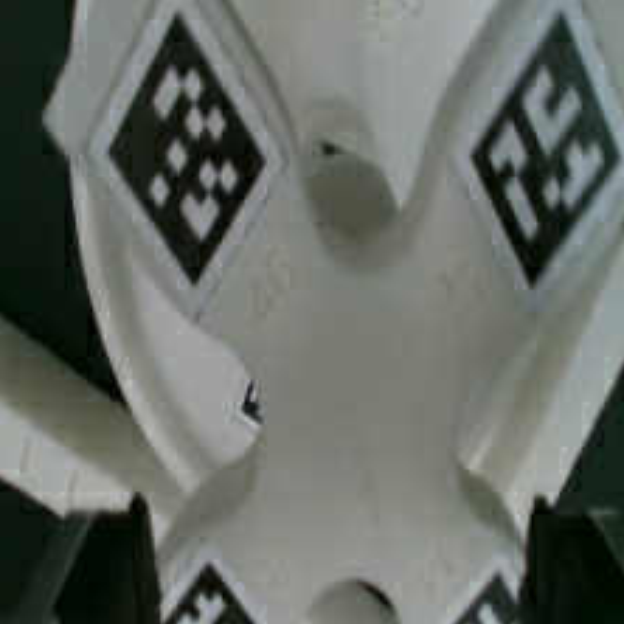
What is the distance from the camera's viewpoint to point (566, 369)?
0.616 ft

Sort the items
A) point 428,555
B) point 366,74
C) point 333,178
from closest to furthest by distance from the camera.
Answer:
point 428,555, point 333,178, point 366,74

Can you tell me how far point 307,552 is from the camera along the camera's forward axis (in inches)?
3.84

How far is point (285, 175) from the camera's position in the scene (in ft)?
0.266

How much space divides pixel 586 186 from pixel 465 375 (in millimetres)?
29

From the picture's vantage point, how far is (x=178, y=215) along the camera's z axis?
0.273ft

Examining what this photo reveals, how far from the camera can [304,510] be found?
0.313 feet

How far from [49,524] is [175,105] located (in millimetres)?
208

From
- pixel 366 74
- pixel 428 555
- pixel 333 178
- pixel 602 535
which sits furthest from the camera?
pixel 366 74

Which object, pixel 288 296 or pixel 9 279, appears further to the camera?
pixel 9 279

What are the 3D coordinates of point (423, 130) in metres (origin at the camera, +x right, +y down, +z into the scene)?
(0.047, -0.043, 0.188)

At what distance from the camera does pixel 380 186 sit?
0.130 metres

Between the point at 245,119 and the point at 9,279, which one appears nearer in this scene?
the point at 245,119

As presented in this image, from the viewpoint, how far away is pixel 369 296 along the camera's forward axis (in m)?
0.086

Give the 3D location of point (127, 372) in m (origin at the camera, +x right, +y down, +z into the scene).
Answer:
(-0.084, 0.016, 0.205)

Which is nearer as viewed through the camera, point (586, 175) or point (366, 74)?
point (586, 175)

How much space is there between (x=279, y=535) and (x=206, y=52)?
0.058 m

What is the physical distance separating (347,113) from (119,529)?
5.23 inches

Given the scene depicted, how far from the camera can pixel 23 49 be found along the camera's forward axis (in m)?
0.180

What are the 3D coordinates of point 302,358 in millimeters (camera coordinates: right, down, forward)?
(-2, 5, 88)

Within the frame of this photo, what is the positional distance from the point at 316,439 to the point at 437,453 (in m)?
0.025

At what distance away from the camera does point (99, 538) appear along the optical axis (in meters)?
0.074
